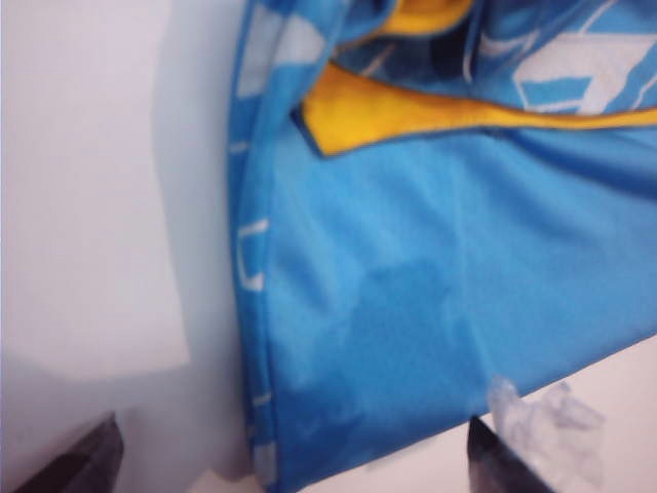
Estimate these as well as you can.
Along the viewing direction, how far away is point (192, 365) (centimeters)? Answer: 12.2 centimeters.
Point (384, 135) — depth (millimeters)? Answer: About 140 millimeters.
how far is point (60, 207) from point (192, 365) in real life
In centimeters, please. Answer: Estimated: 4.9 centimeters.
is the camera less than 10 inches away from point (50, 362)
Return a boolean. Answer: true
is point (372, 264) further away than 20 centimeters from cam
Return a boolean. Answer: false
